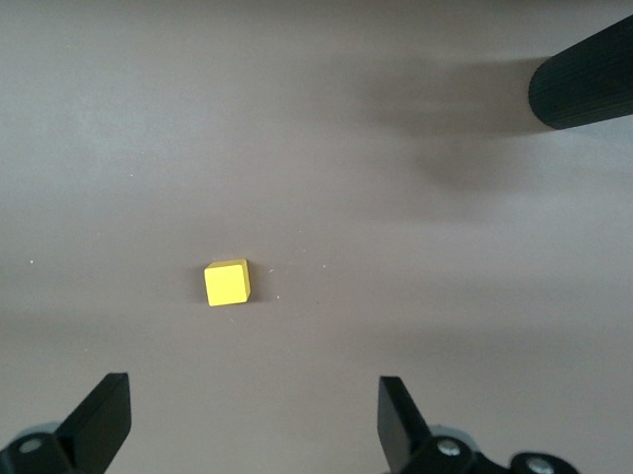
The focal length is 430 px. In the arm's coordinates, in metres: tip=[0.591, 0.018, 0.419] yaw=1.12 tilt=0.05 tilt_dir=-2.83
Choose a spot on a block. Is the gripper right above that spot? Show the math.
Block: at (227, 284)
Where the gripper would land: (287, 252)
Gap right in the picture ~ -0.076 m
Gap up in the picture ~ -0.032 m
Picture right, in the arm's axes = (cos(yaw), sin(yaw)) = (cos(1.12), sin(1.12)) = (0.436, 0.900)
Picture up, in the arm's axes = (-sin(yaw), cos(yaw)) = (-0.900, 0.436)
Move = gap right * picture right + gap up * picture up = -0.076 * (0.436, 0.900) + (-0.032) * (-0.900, 0.436) = (-0.004, -0.082) m
New position = tip + move = (0.591, 0.018) + (-0.004, -0.082) = (0.587, -0.064) m
Length of the move = sqrt((-0.004)**2 + (-0.082)**2) = 0.082 m
Lined up (within 0.02 m)? 0.082 >= 0.02, so no
